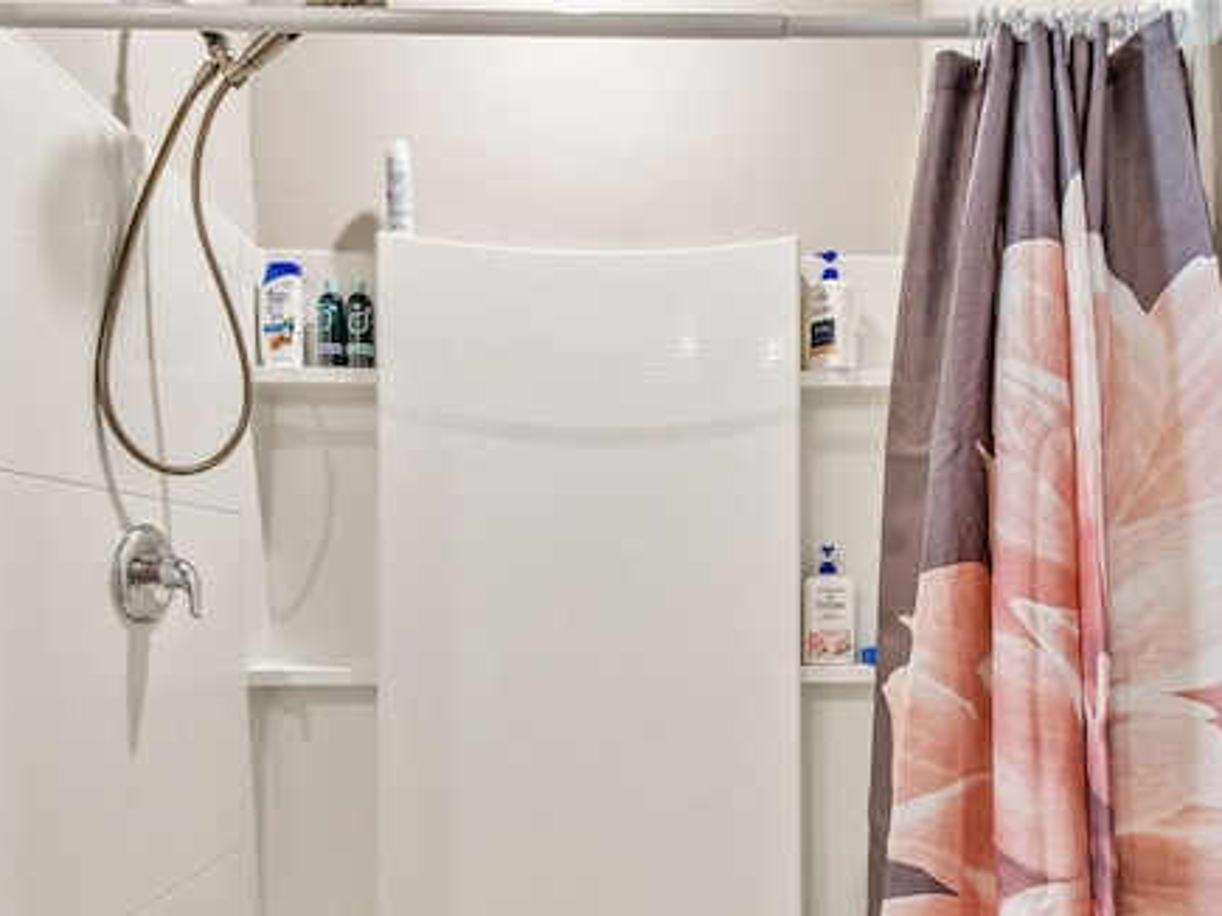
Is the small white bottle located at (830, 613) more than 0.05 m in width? Yes
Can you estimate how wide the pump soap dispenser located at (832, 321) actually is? 0.09 m
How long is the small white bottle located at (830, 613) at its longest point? It's 0.22 m long.
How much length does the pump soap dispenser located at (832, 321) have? Roughly 0.22 m at its longest.
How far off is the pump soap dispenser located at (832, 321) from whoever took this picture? Approximately 2.08 m.
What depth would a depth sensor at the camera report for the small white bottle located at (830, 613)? Around 2.10 m.
